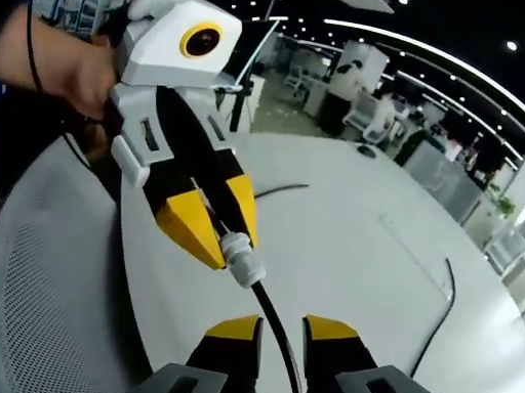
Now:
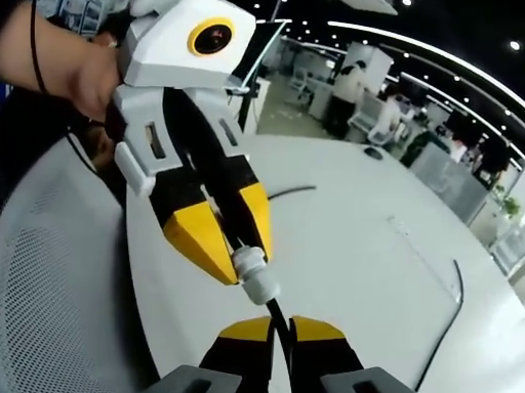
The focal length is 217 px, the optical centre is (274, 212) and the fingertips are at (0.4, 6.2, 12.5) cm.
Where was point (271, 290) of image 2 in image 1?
[256, 273]
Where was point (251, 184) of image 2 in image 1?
[238, 175]
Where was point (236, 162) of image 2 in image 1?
[223, 155]
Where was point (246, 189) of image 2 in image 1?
[233, 180]
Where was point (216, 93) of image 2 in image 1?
[205, 92]
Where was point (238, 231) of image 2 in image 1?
[225, 219]
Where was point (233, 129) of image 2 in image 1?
[220, 125]
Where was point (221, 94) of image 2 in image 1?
[209, 93]
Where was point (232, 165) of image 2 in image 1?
[219, 158]
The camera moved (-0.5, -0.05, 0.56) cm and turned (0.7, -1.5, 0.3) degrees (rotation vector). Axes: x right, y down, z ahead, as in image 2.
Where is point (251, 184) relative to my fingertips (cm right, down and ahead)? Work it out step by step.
Match in image 1: (238, 175)
Lens distortion: small
With the camera's turn undone = (238, 175) rotated by (-0.7, 1.5, -0.3) degrees = (244, 178)
Parallax in x = 244 - 251 = -7 px, too small to triangulate
Depth by eye ~ 13.6 cm
Right of the camera = (x - centre x) * depth / focal length = (251 - 274) * 13.6 / 217 = -1.4 cm
Down from the camera = (y - centre y) * depth / focal length = (184 - 212) * 13.6 / 217 = -1.8 cm
Offset = (right, down, depth) - fingertips = (-1.4, -1.8, 13.6) - (0.4, 6.2, 12.5) = (-1.8, -8.0, 1.1) cm
If I closed now, would that point be between the fingertips? no
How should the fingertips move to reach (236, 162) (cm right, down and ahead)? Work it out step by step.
Match in image 1: (223, 155)
Lens distortion: small
With the camera's turn undone = (223, 155) rotated by (-0.7, 1.5, -0.3) degrees = (229, 158)
Parallax in x = 229 - 236 = -7 px, too small to triangulate
Depth by eye ~ 13.5 cm
Right of the camera = (x - centre x) * depth / focal length = (236 - 274) * 13.5 / 217 = -2.4 cm
Down from the camera = (y - centre y) * depth / focal length = (162 - 212) * 13.5 / 217 = -3.1 cm
Offset = (right, down, depth) - fingertips = (-2.4, -3.1, 13.5) - (0.4, 6.2, 12.5) = (-2.8, -9.3, 1.0) cm
If I closed now, would that point be between the fingertips? no
